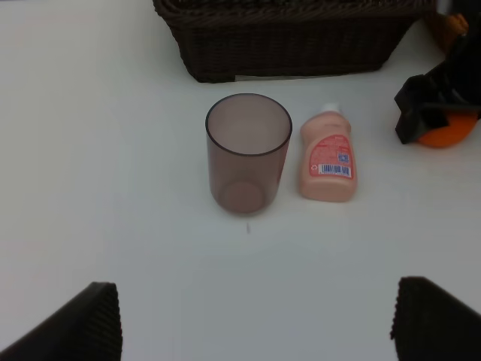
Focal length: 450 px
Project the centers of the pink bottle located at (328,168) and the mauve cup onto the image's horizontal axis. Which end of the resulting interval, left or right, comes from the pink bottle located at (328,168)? right
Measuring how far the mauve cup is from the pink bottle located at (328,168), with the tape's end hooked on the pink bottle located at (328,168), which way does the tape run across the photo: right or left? left
